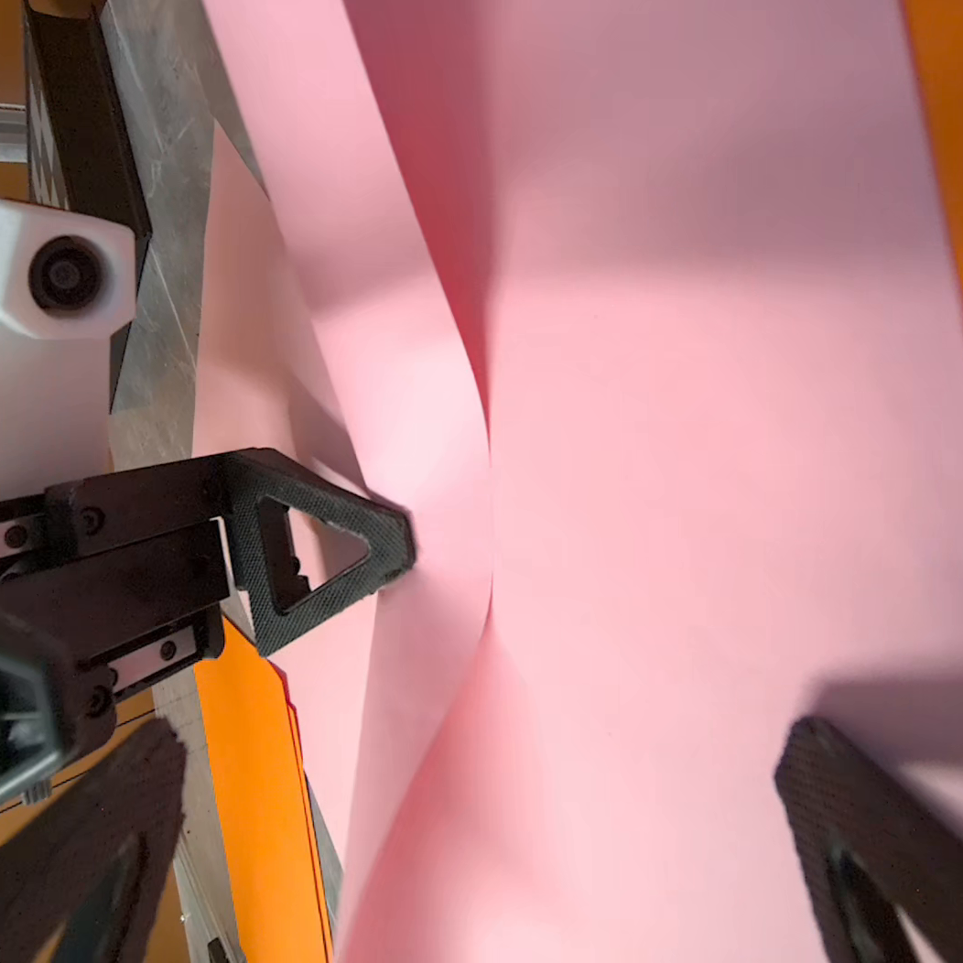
> Verify: TCP axis passes within 5.1 cm of the pink sheet seen at column 633, row 68. Answer yes or no.
no
> What's the range from the camera to the pink sheet seen at column 633, row 68? Roughly is fine.
approx. 10 cm
